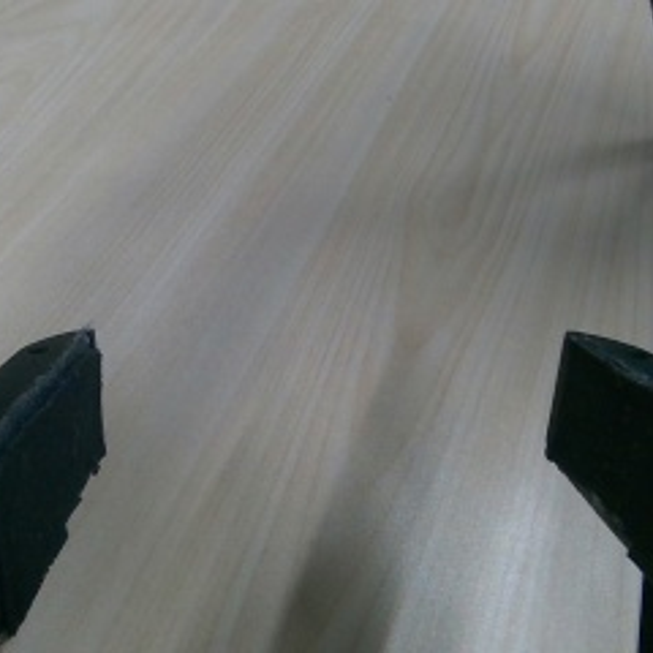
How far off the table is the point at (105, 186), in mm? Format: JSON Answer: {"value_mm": 0}
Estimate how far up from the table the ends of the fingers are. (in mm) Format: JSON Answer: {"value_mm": 41}
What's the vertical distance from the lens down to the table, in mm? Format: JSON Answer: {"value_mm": 140}
